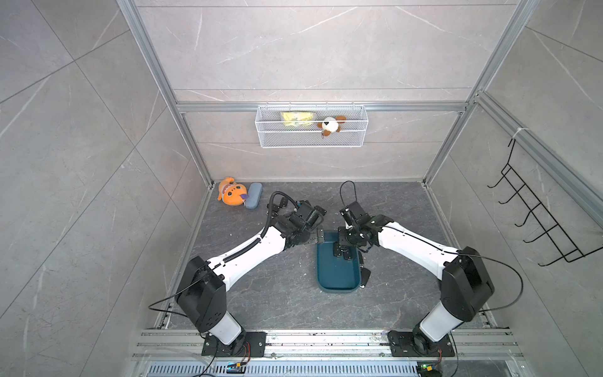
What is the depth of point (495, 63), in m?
0.811
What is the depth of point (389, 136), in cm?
106.3
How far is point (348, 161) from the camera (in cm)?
118.3
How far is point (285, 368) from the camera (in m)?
0.713
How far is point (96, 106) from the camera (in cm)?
61.3
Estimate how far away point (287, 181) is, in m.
1.236
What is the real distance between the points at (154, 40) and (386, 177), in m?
1.146
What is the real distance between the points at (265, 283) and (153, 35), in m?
0.946
